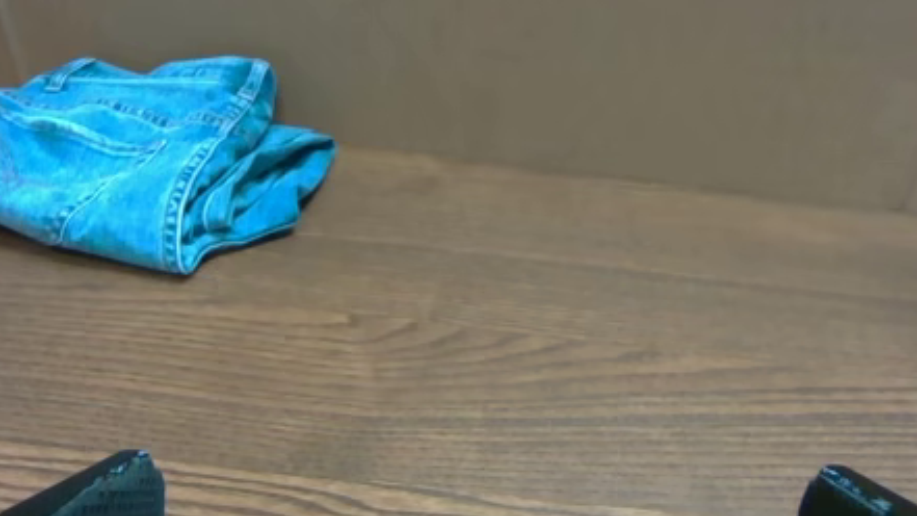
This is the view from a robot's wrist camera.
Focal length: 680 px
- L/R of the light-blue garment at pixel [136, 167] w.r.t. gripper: left
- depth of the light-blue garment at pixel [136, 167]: 17.4 inches
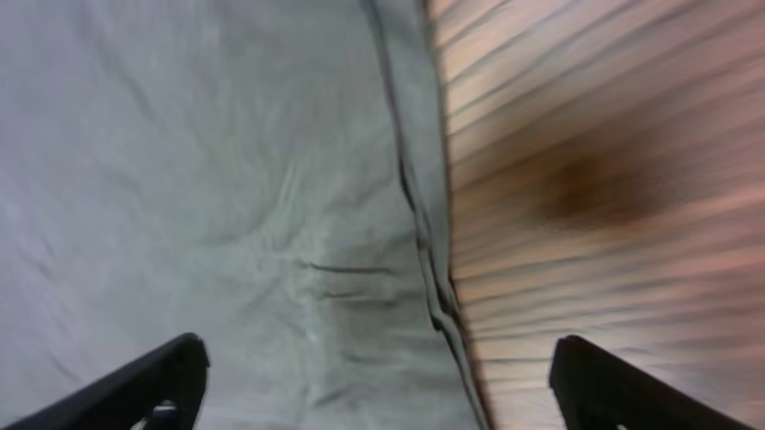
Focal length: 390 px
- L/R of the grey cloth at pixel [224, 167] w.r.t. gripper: left
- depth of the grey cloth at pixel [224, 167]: 6.9 inches
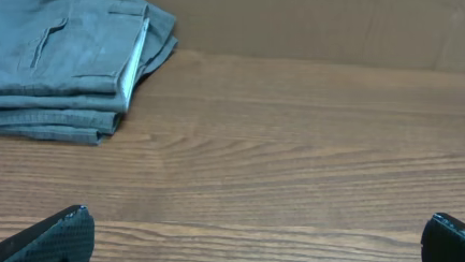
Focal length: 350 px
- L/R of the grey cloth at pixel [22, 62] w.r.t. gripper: left
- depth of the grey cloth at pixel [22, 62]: 15.0 inches
